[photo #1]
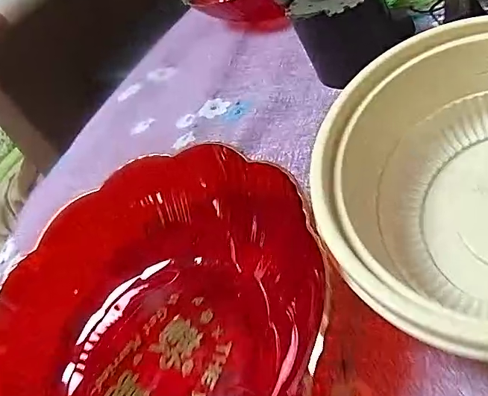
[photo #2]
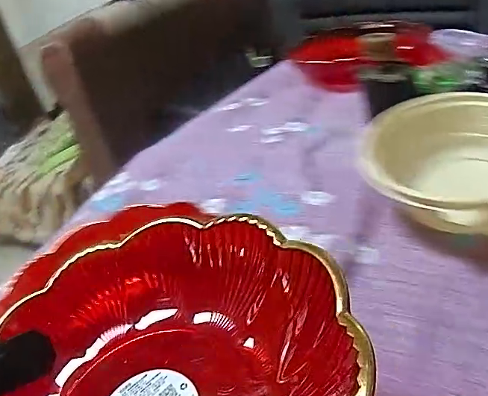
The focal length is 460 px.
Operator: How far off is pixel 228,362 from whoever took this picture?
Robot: roughly 15.7 centimeters
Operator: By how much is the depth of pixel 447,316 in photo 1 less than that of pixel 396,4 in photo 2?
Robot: 129.0 centimeters
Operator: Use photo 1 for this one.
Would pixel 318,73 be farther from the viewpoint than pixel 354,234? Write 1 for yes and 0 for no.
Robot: 1
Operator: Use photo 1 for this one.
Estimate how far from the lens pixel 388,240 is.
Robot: roughly 15.9 centimeters
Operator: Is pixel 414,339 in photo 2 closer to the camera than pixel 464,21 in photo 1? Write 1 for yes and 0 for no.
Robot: 0
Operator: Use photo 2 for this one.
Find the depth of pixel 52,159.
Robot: roughly 198.3 centimeters
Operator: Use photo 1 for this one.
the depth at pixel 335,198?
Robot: roughly 15.9 centimeters
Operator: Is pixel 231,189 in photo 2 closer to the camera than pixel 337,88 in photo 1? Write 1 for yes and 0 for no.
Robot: 0
